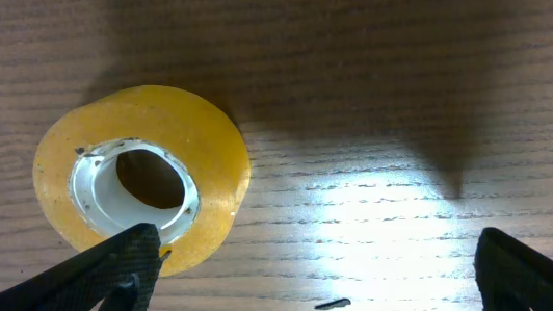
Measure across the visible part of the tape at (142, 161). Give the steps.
Physical size ~ 5.5 cm
Edges: (40, 142), (240, 203)
Size in pixels = sqrt((240 - 40)**2 + (203 - 142)**2) = 209 px
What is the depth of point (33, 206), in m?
0.118
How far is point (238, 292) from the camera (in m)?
0.125
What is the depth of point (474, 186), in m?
0.106
